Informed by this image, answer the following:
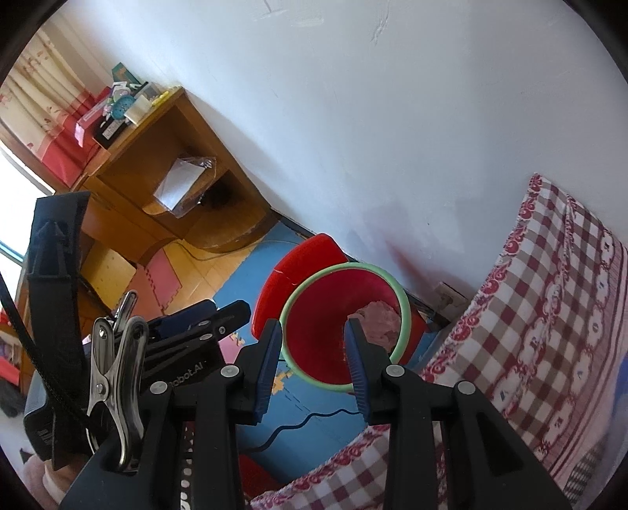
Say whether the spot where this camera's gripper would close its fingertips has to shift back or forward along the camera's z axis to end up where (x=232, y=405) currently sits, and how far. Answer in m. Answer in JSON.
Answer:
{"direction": "back", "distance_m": 0.064}

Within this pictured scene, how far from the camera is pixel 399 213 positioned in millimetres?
416

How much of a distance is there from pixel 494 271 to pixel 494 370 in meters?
0.068

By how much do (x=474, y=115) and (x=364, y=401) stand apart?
245 millimetres

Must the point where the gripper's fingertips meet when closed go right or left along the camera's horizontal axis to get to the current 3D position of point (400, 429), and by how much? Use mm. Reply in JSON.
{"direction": "right", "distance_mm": 22}

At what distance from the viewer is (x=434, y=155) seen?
0.805 feet

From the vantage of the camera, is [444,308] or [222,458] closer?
[222,458]

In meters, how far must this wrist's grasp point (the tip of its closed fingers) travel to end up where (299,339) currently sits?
0.389

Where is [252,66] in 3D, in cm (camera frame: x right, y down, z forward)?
(-10.2, -32.0, 28.6)

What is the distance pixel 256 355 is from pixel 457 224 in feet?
1.128

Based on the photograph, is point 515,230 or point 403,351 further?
point 403,351

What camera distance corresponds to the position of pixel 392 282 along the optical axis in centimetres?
40.2

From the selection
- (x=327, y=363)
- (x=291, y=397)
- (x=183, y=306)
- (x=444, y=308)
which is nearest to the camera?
(x=327, y=363)

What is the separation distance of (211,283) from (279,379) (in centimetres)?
61.3

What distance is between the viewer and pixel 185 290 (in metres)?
1.236

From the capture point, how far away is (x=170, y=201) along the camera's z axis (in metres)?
0.842

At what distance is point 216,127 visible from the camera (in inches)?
24.68

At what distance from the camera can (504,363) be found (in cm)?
10.7

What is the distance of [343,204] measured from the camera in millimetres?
551

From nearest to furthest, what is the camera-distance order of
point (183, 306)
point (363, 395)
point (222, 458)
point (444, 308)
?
point (222, 458)
point (363, 395)
point (444, 308)
point (183, 306)

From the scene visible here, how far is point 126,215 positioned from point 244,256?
76.3cm

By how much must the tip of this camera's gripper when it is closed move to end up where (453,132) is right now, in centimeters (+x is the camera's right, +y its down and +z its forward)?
(14.4, -17.4, 6.6)

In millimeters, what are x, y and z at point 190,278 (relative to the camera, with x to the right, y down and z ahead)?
(-708, 85, 1252)

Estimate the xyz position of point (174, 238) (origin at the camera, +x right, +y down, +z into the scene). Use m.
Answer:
(-0.938, -0.164, 1.416)

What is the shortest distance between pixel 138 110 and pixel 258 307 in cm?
72.4

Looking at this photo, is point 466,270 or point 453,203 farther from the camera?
point 466,270

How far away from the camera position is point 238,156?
2.477ft
